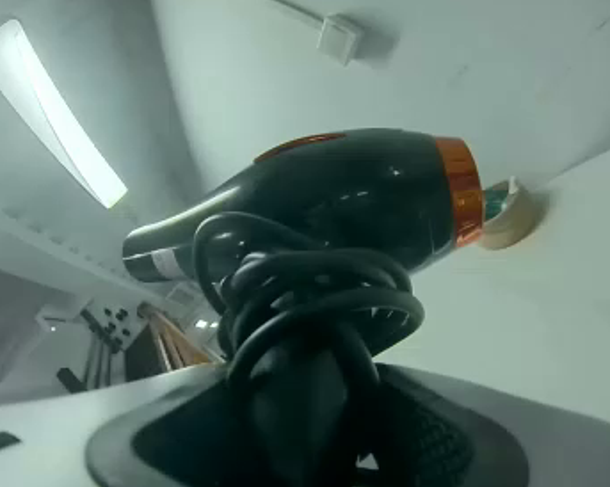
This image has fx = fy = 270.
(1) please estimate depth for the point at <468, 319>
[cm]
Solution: About 52.1 cm.
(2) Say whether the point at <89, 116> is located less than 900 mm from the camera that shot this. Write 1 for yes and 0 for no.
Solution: 0
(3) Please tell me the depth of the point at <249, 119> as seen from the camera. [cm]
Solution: About 104.9 cm.
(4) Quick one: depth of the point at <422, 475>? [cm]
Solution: About 6.9 cm.
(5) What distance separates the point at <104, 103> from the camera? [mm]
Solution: About 1415 mm.
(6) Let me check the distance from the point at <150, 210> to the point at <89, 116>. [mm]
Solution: About 1433 mm.
